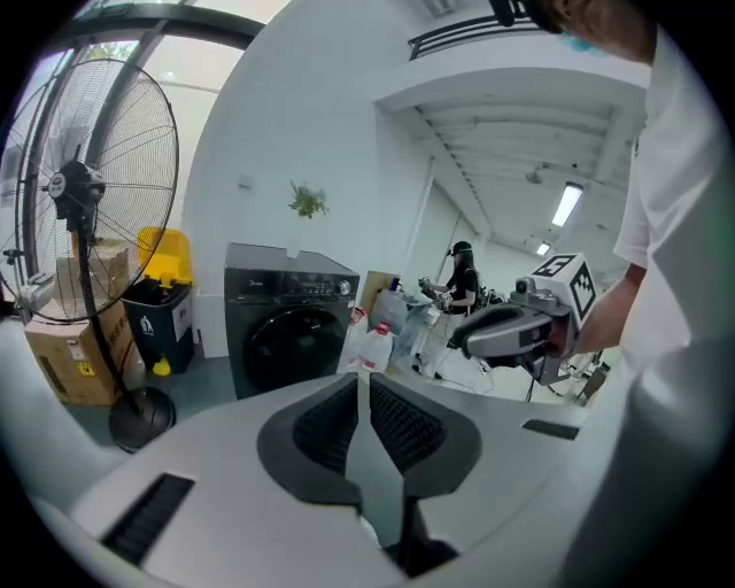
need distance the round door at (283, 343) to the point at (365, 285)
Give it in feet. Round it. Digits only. 4
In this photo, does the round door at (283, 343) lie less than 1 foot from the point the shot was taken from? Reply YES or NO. NO
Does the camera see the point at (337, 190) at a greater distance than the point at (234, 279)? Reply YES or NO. YES
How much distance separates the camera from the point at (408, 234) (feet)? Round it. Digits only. 7
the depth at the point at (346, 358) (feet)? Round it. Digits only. 4
